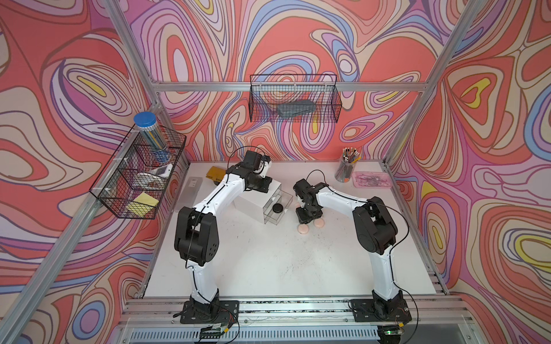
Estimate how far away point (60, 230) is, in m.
0.541
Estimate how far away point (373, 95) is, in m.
0.972
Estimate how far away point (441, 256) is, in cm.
86.6
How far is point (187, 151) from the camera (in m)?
1.201
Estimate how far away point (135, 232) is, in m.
0.831
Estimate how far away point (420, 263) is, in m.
0.873
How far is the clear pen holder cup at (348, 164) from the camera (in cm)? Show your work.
True size ~ 19.1 cm
Edges: (344, 182), (353, 147)
Size in pixels = sqrt((353 - 344)**2 + (182 - 147)**2) = 36 px
Focal length ~ 210 px
Depth = focal length * true size / size in pixels = 210 * 19.1 / 36 = 111.4 cm
